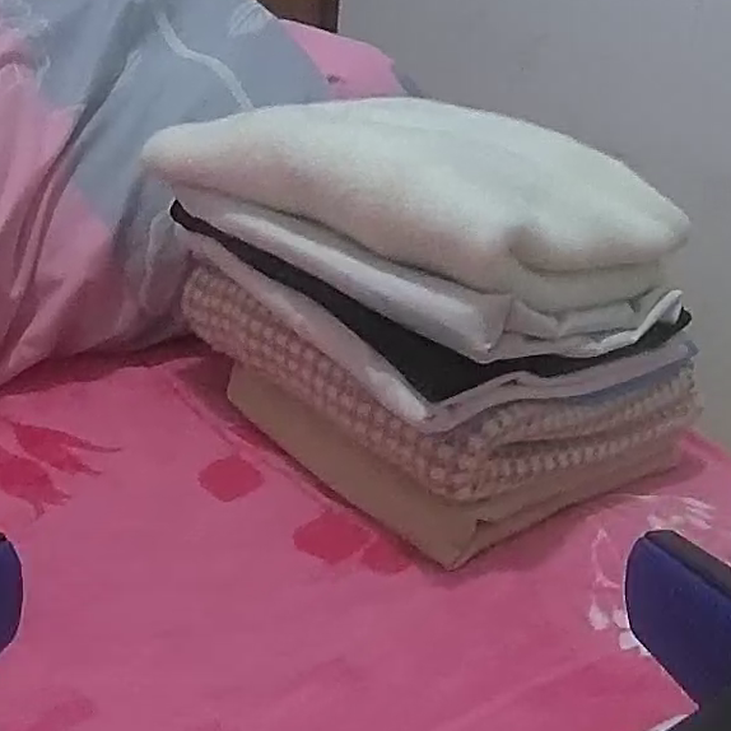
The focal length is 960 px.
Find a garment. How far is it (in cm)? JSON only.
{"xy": [487, 203], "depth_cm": 46.5}
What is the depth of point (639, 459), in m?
0.600
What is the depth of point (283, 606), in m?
0.489
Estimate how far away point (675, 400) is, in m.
0.598
